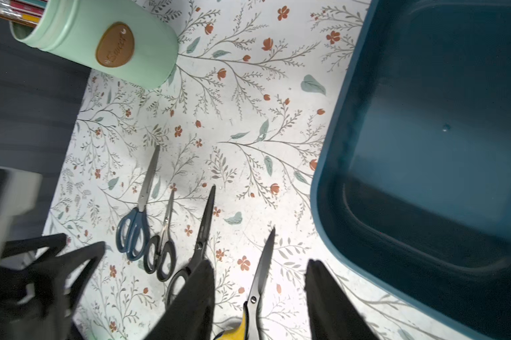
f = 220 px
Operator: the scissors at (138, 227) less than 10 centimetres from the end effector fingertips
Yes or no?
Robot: no
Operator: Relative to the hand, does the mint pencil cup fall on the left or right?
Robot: left
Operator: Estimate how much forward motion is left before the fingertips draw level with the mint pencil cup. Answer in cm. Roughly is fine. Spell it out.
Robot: twenty-one centimetres
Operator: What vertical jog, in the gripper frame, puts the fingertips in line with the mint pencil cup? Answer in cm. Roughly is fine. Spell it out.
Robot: up eight centimetres
